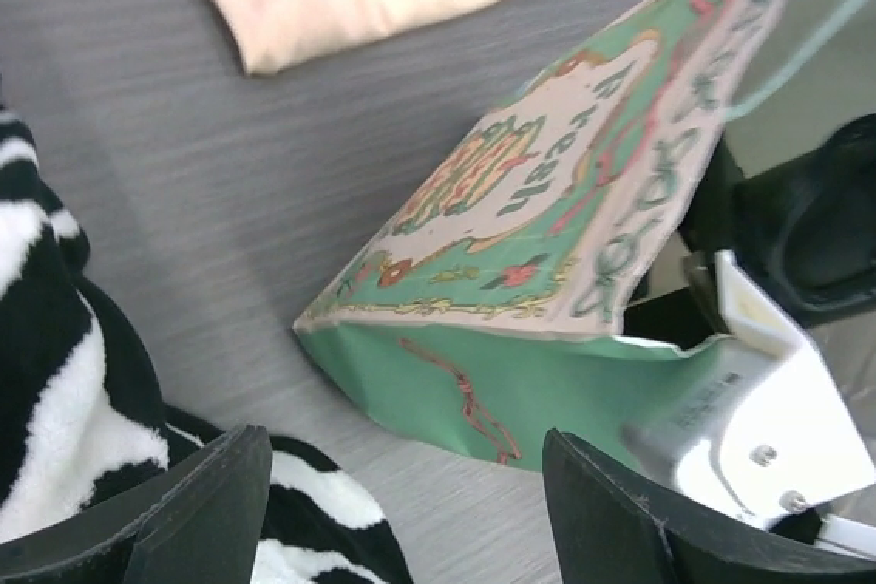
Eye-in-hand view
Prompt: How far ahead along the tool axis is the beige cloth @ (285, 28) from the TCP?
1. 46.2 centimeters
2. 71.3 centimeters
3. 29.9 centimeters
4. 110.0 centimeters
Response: 3

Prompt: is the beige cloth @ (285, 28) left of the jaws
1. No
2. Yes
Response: 2

